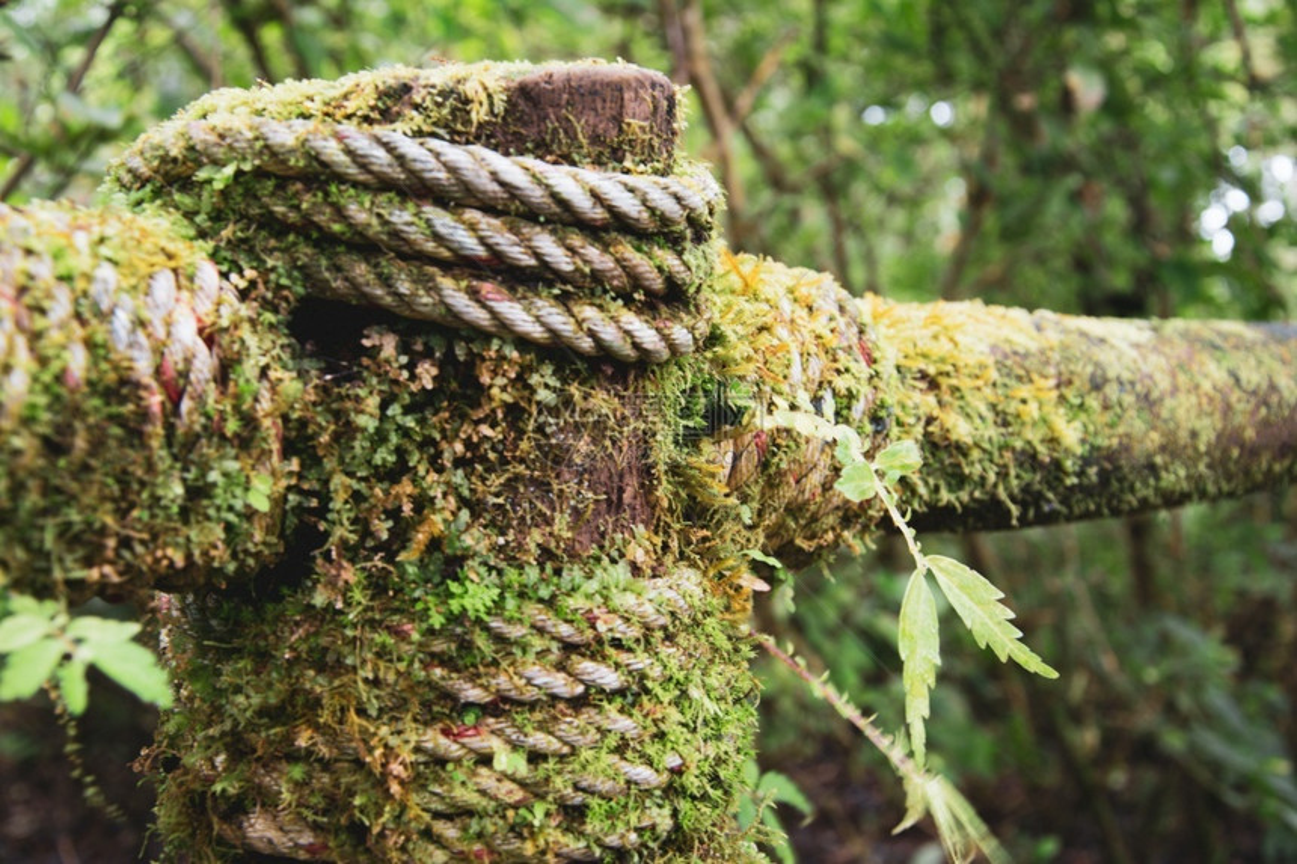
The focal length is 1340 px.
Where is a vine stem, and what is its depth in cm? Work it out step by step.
Location: (846, 710)
Opposite edges: (753, 634), (926, 780)
Span in the image = sqrt((926 - 753)^2 + (780 - 634)^2) = 226 px
Real span ≈ 6.1 cm
Distance from the camera = focal length * real span / span in the image = 1340 * 6.1 / 226 = 36.2 cm
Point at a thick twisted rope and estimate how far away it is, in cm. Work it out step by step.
Location: (456, 228)
Opposite edges: (125, 156), (700, 282)
Span in the image = sqrt((700 - 125)^2 + (282 - 156)^2) = 589 px
Real span ≈ 12.8 cm
Distance from the camera = focal length * real span / span in the image = 1340 * 12.8 / 589 = 29.1 cm
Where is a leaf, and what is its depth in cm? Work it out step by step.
Location: (919, 658)
Opposite edges: (919, 766), (920, 567)
Span in the image = sqrt((920 - 919)^2 + (766 - 567)^2) = 199 px
Real span ≈ 4.9 cm
Distance from the camera = focal length * real span / span in the image = 1340 * 4.9 / 199 = 33.0 cm
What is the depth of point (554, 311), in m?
0.297
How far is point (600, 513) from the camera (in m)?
0.315
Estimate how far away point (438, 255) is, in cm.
28.8
